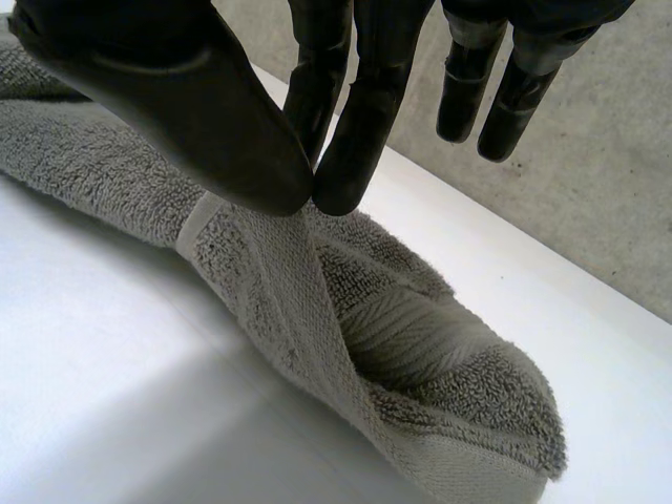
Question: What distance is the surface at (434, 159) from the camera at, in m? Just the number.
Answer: 0.664

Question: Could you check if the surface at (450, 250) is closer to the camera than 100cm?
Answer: Yes

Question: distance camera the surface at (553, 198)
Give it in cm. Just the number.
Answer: 58.3

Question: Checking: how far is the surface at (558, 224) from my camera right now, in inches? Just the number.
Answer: 23.1

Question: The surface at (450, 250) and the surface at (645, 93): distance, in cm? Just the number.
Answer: 31.4

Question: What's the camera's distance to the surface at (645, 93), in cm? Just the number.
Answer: 50.5

